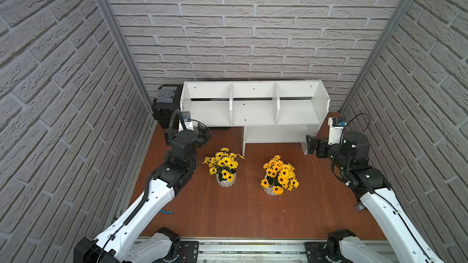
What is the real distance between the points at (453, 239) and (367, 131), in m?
0.53
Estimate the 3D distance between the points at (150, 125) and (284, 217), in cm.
88.5
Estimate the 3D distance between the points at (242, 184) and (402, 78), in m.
0.81
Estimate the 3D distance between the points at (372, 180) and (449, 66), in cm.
48.0
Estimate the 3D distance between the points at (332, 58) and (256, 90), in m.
0.46
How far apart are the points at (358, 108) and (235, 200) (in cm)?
84.4
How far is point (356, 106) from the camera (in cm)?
113.9
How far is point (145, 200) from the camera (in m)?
0.47
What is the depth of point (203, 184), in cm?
93.5
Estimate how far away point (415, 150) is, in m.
0.75
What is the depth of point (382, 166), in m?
0.93
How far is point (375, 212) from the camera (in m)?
0.48
